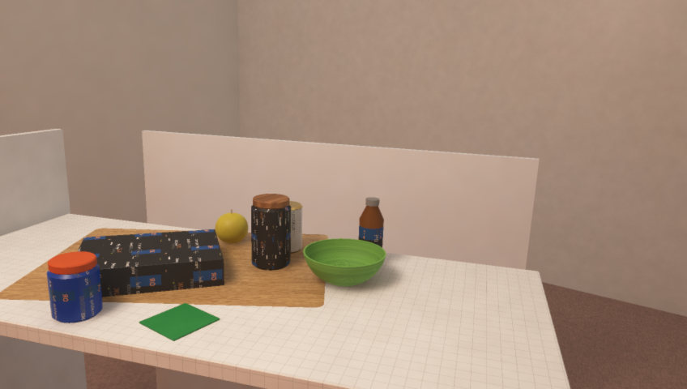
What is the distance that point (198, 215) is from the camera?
175.6cm

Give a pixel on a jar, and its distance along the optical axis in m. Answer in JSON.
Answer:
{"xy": [74, 287], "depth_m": 0.824}

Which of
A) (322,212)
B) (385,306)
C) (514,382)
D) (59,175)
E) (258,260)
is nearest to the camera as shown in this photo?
(514,382)

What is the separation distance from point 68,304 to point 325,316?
1.374 feet

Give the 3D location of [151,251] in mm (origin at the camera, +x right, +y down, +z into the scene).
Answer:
(-382, 113, 1018)

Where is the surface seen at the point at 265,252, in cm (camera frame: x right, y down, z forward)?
(-16.3, 12.1, 107.3)

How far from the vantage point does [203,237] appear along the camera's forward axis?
1.115 m

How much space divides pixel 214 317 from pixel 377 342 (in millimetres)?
281

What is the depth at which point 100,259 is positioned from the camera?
3.173ft

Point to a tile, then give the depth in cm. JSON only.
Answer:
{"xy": [179, 321], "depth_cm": 85.3}

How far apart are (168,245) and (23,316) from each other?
0.281 metres

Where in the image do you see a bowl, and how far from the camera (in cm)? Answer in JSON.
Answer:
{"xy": [344, 257], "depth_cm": 111.4}

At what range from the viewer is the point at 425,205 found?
5.052 ft

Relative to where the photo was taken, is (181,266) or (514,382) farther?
(181,266)

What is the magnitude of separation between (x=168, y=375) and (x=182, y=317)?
1240 millimetres

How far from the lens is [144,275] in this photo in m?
0.951

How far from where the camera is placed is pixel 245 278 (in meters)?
1.043

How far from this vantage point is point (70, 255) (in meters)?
0.861

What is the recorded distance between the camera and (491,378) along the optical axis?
2.393 feet

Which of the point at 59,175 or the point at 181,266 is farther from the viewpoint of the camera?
the point at 59,175
